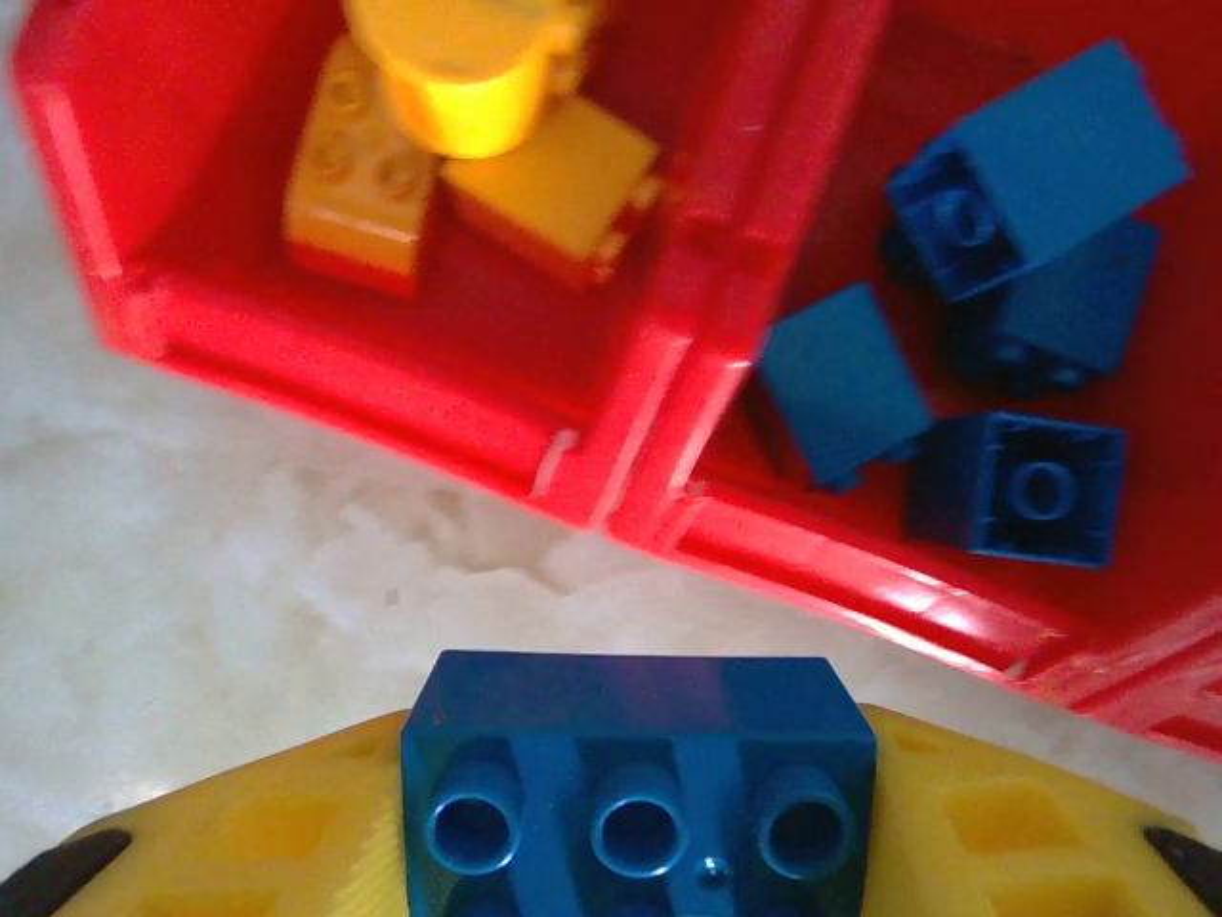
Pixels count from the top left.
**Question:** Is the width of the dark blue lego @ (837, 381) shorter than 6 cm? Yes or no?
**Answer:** yes

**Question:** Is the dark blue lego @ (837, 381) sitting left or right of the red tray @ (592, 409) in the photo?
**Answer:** right

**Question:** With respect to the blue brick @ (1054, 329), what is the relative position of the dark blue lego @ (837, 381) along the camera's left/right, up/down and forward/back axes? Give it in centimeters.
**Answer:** left 5.3 cm; down 1.3 cm; back 0.3 cm

